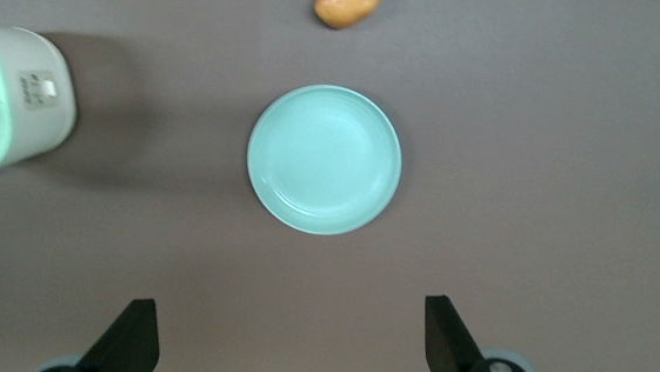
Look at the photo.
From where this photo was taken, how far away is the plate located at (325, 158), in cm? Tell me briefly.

The camera sees the plate located at (325, 158) at a depth of 60.5 centimetres.

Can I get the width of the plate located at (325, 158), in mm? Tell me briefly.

The real width of the plate located at (325, 158) is roughly 199 millimetres.

